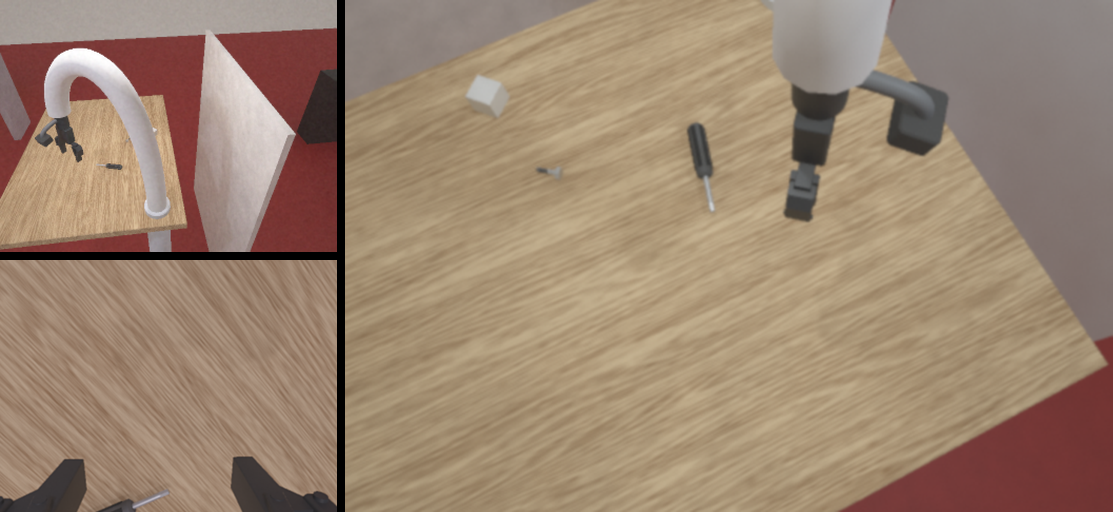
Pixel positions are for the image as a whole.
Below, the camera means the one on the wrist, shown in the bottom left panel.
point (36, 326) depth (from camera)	239 millimetres
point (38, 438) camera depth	257 millimetres
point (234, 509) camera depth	278 millimetres
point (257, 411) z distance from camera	261 millimetres
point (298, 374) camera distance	256 millimetres
